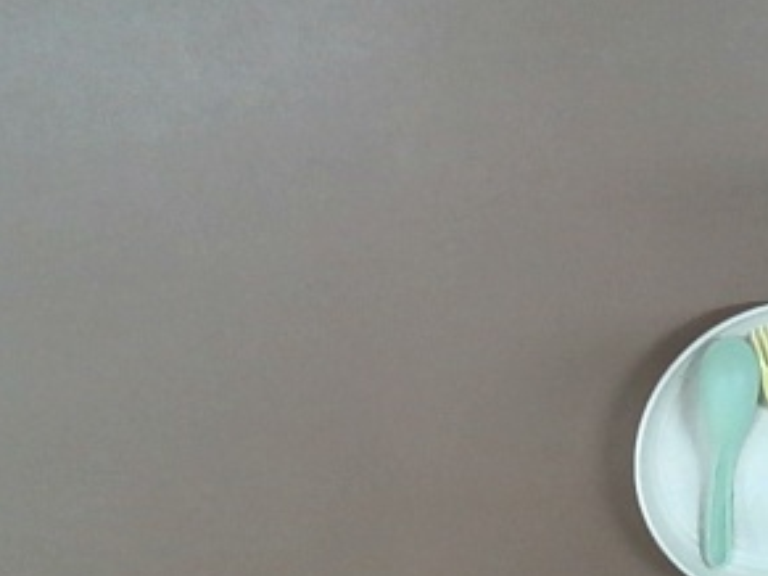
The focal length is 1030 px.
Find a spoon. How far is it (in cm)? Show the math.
Position in the image: (729, 376)
Edges: (728, 339), (728, 561)
Apparent size = 561 − 339 = 222 px
Actual size ≈ 14.4 cm
Depth = focal length × actual size ÷ apparent size = 1030 × 14.4 ÷ 222 = 66.8 cm
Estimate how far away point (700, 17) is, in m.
0.59
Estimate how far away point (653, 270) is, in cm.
61.9
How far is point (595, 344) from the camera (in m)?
0.63
